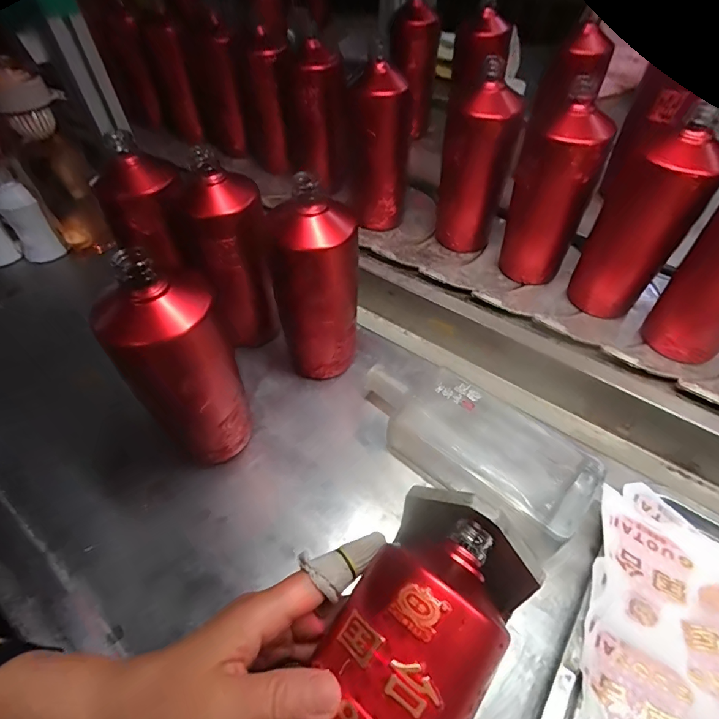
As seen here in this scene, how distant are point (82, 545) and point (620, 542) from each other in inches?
17.67

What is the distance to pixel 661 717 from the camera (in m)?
0.289

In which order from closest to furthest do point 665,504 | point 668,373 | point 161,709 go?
1. point 161,709
2. point 665,504
3. point 668,373

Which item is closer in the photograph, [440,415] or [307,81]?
[440,415]

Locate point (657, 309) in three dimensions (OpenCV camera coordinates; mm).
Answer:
(320, -54, 459)

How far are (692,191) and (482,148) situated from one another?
0.215 metres

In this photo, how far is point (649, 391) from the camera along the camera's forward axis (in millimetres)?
437

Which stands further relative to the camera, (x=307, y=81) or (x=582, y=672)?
(x=307, y=81)

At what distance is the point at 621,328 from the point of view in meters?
0.496

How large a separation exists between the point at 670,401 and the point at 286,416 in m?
0.391

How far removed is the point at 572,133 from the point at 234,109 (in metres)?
0.613

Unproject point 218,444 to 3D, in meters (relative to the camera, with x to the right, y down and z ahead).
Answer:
(-0.127, 0.077, 0.387)

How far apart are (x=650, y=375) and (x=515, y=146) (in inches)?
11.80

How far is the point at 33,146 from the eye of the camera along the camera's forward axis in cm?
59.1

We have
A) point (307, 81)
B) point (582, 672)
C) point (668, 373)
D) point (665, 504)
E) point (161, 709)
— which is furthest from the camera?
point (307, 81)

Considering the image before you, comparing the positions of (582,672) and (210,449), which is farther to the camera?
(210,449)

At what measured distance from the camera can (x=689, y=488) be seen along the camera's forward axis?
0.436 meters

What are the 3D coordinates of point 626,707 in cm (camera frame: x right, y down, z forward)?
(18.2, 23.7, 29.1)

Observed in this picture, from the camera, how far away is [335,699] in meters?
0.197

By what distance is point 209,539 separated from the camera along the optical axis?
1.201 feet

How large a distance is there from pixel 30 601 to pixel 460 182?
1.930ft

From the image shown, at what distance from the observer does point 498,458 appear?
370 mm

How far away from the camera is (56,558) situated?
36.0 cm
